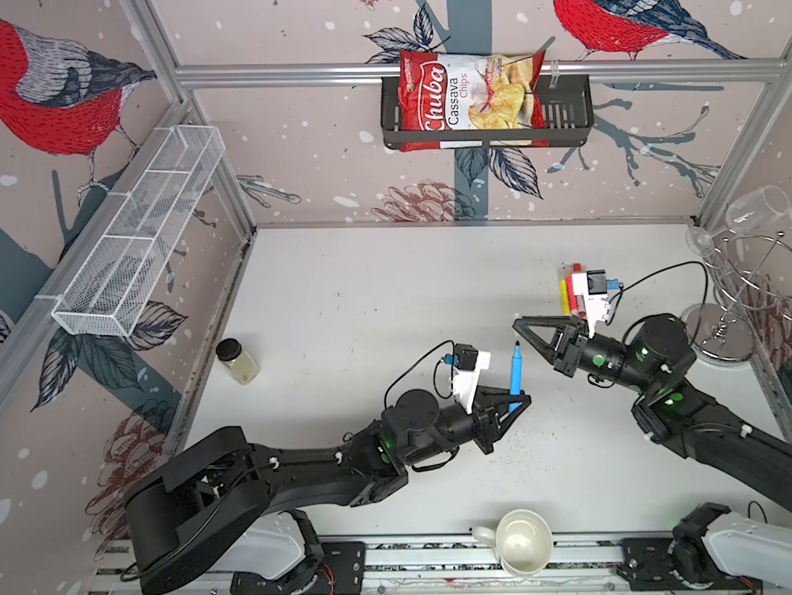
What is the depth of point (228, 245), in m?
1.226
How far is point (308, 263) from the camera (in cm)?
116.6
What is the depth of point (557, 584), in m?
0.733
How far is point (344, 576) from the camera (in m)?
0.737
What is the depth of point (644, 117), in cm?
105.3
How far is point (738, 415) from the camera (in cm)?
57.3
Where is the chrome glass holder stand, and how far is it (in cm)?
(761, 278), 103.2 cm
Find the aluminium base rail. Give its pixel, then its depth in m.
(422, 588), 0.736 m
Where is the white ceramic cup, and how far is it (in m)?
(522, 538), 0.768 m
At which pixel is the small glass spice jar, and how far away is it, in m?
(242, 366), 0.918 m
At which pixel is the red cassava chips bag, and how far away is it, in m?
(449, 100), 0.899 m
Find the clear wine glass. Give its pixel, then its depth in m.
(765, 204), 0.817 m
